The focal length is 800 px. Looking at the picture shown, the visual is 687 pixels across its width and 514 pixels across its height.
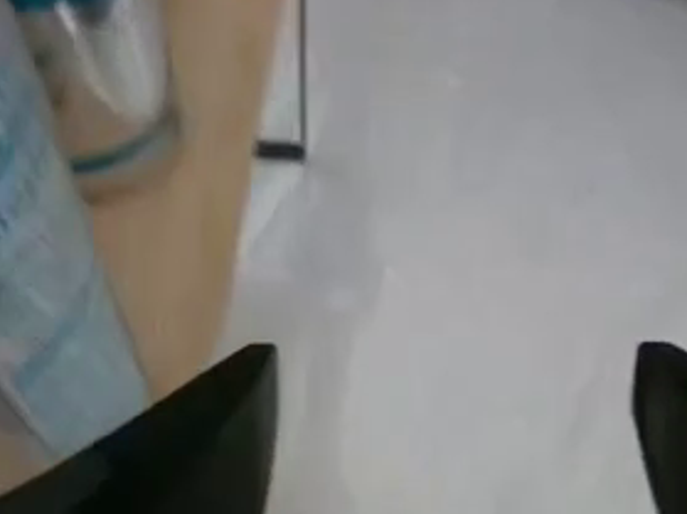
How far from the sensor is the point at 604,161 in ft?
1.396

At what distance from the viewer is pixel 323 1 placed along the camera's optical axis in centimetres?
48.3

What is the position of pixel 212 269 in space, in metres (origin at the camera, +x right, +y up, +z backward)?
(-0.034, -0.003, -0.209)

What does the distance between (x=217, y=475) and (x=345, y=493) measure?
25.7 centimetres

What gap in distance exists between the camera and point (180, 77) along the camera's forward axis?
24.3cm

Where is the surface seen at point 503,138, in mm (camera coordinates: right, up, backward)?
(88, 65, -431)

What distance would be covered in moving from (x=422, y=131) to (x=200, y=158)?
223 mm

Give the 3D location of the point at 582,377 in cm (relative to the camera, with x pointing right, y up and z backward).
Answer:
(10.8, -5.4, -35.7)

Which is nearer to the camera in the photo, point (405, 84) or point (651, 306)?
point (651, 306)

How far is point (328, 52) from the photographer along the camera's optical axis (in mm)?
460

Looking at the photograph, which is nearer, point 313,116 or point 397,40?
point 313,116

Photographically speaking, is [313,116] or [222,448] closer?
[222,448]

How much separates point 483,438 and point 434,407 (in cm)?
2.5

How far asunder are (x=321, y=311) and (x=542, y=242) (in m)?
0.117

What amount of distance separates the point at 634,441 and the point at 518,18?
268 millimetres

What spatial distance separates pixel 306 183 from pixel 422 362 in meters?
0.113

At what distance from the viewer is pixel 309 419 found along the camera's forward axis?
34.2 cm

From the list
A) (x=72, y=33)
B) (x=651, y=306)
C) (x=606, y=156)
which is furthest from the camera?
(x=606, y=156)

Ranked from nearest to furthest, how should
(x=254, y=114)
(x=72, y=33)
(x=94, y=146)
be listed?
1. (x=72, y=33)
2. (x=94, y=146)
3. (x=254, y=114)

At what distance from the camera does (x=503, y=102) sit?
446 mm

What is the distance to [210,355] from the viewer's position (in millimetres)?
196

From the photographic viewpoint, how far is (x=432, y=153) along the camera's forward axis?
1.390 ft

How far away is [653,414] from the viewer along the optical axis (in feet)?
0.316
